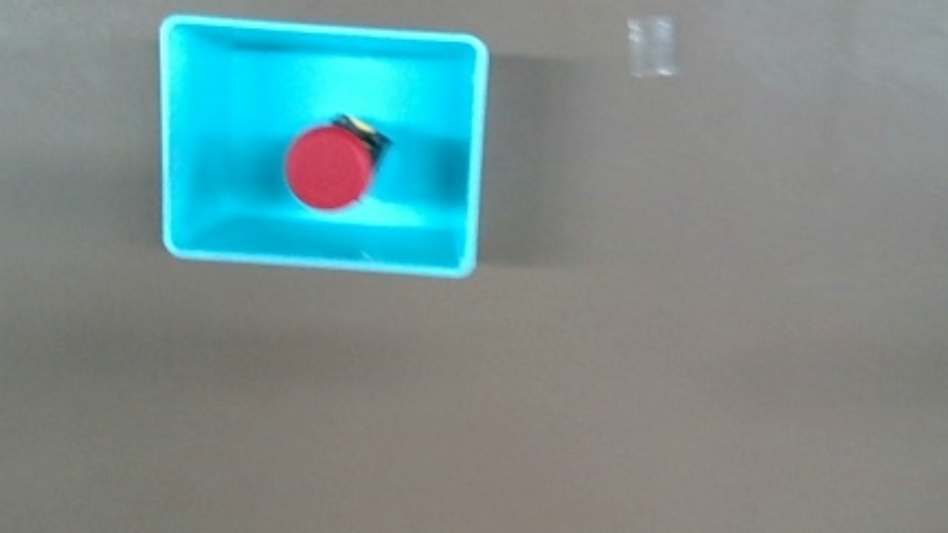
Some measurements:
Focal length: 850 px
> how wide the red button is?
0.039 m.
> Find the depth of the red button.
0.377 m.
